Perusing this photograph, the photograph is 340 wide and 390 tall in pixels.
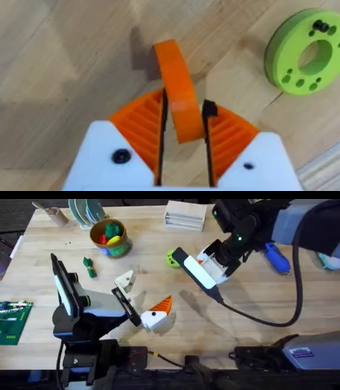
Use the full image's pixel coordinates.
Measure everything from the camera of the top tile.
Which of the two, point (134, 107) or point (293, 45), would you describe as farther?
point (293, 45)

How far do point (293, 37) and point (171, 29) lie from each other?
11.1cm

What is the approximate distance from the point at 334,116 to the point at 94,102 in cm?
29.3

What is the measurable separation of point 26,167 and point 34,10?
15.5 centimetres

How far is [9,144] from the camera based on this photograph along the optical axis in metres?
0.253

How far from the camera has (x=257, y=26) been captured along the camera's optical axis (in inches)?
9.70

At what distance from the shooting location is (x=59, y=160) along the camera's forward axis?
10.81 inches

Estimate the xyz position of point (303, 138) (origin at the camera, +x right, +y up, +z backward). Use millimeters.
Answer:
(174, -55, -342)

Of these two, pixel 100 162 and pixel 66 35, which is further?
pixel 66 35

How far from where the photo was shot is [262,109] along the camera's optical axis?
301mm

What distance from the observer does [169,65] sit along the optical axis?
20.3 centimetres

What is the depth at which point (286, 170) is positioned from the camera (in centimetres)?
13.7

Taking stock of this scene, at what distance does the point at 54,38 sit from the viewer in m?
0.214

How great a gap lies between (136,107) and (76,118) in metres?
0.104

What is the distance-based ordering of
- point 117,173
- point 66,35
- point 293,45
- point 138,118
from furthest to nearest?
point 293,45 > point 66,35 > point 138,118 > point 117,173

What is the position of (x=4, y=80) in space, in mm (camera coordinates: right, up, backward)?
(-134, 12, -223)

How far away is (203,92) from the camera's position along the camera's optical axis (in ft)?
0.889
